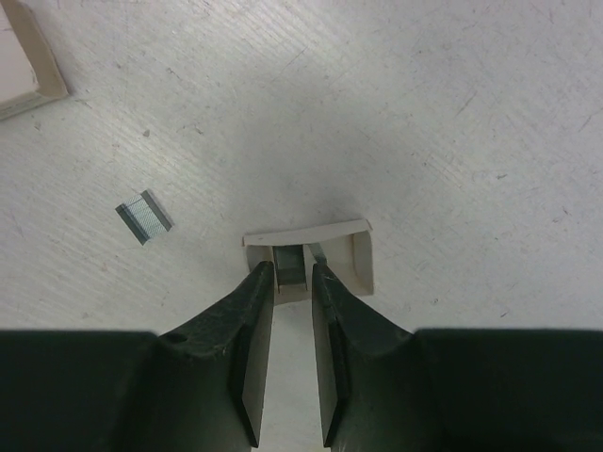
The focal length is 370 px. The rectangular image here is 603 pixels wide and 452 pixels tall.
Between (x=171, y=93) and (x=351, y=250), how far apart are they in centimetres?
9.5

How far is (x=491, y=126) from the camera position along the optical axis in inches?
5.88

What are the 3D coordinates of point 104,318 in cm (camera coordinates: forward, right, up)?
(16.8, -8.9, -4.3)

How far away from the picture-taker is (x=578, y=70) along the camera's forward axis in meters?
0.144

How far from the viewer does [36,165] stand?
142 millimetres

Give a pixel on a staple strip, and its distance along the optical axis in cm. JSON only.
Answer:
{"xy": [290, 258], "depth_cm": 16.1}

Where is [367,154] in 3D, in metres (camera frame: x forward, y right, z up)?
(0.150, 0.028, 0.028)

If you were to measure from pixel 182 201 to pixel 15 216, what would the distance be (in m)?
0.067

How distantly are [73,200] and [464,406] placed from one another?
0.159 meters

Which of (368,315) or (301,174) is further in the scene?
(301,174)

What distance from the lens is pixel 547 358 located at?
0.032 meters

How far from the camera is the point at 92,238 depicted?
0.154 meters

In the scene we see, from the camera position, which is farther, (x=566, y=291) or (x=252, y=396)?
(x=566, y=291)

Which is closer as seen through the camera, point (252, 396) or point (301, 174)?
point (252, 396)

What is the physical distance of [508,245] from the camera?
0.555ft

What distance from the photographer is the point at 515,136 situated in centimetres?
15.1

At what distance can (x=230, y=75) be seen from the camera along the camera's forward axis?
0.136m

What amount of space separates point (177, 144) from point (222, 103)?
0.024 meters

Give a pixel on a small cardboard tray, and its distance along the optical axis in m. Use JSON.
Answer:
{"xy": [360, 259], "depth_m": 0.160}
